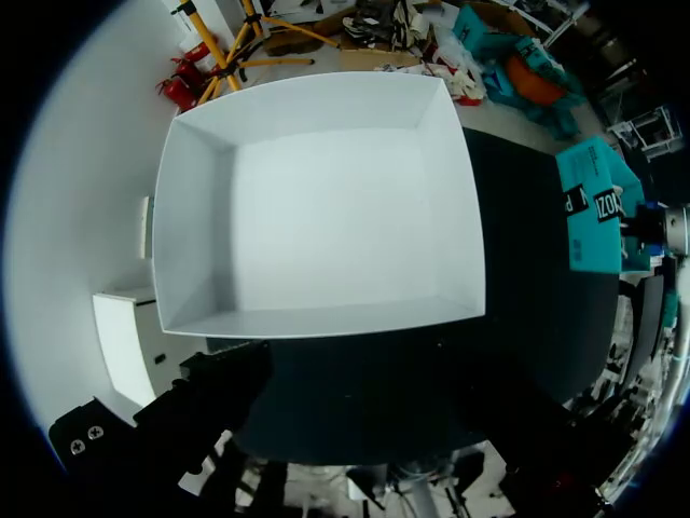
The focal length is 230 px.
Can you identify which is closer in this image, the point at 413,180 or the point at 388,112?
the point at 388,112

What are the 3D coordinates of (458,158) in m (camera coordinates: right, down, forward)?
(0.124, -0.123, 0.221)

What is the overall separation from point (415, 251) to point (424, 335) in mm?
136

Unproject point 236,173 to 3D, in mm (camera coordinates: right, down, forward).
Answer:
(-200, -160, 339)

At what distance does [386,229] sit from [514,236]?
254mm

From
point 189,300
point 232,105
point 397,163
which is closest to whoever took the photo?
point 232,105

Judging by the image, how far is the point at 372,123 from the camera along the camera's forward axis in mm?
324

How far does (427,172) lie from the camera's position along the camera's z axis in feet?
1.082

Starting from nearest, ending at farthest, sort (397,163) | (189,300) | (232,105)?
(232,105) < (189,300) < (397,163)

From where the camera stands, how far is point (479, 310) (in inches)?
8.26

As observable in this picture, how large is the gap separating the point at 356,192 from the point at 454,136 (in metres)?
0.172

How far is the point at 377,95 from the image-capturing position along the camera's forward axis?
0.247 metres

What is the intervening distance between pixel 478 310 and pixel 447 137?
0.685ft

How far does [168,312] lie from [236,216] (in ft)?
0.631

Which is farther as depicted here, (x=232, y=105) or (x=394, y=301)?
(x=394, y=301)

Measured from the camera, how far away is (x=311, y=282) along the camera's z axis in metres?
0.344

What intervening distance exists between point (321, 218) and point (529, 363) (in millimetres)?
521

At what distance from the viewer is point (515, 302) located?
34.8cm

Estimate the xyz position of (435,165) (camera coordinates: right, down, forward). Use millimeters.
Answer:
(123, -145, 296)

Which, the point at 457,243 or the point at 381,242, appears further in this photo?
the point at 381,242

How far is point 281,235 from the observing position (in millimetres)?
342

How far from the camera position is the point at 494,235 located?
34.6 centimetres

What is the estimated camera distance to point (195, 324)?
247 millimetres
